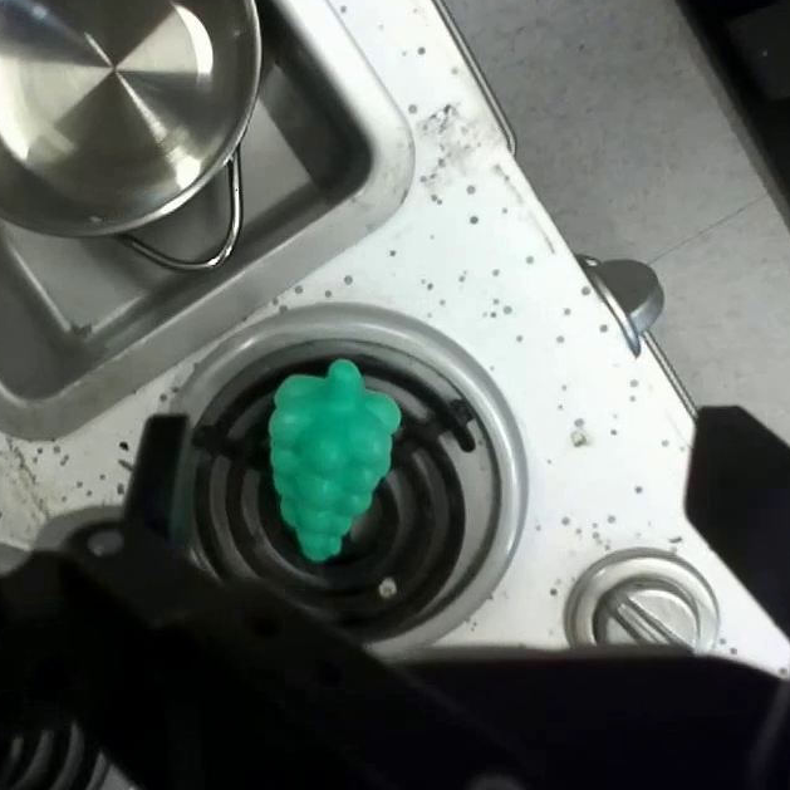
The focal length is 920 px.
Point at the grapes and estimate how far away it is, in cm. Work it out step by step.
Pixel: (337, 457)
Edges: (267, 444), (387, 476)
Size in pixels = √((387 - 267)² + (476 - 444)²) = 124 px
Physical size ≈ 3.7 cm
Distance from the camera = focal length · physical size / size in pixels = 920 · 3.7 / 124 = 27.5 cm
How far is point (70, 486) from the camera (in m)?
0.346
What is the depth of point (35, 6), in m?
0.338
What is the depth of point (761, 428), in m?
0.144
